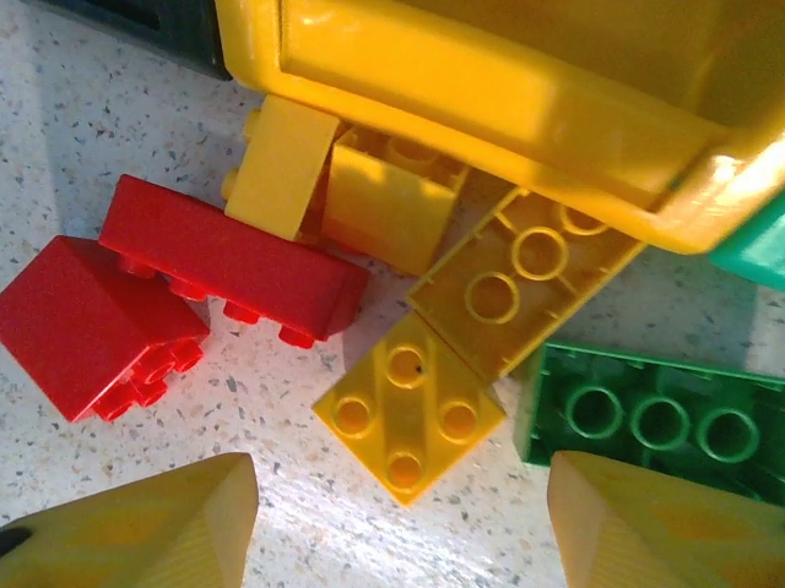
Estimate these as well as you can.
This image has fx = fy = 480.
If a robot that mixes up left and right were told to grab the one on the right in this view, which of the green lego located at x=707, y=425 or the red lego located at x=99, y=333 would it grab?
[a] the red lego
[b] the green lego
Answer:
a
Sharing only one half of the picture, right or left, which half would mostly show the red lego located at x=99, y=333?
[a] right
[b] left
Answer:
b
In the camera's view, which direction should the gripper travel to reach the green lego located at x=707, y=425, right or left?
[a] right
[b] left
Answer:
a
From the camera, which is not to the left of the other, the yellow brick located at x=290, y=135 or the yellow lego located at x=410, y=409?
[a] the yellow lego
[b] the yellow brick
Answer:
a
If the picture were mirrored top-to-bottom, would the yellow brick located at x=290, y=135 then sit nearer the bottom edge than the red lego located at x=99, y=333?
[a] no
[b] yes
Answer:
b
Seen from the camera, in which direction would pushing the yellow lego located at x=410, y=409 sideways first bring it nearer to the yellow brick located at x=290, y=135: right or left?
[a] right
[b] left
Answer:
b
